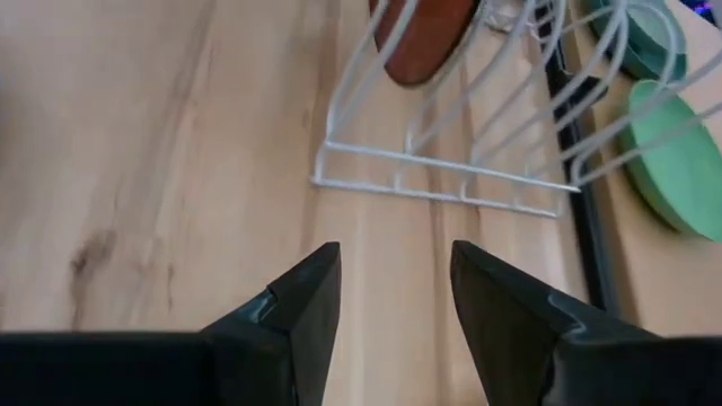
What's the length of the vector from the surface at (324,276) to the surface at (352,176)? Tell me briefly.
That's roughly 22.9 cm.
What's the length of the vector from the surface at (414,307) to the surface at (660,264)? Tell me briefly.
That's roughly 39.0 cm.
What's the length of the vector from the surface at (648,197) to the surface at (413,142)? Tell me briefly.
That's roughly 36.8 cm.
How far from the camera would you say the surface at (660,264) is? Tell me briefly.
That's 47.1 cm.
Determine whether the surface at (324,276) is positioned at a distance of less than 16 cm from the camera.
Yes.
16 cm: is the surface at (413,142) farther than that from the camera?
Yes.
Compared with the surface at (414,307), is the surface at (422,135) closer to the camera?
No.
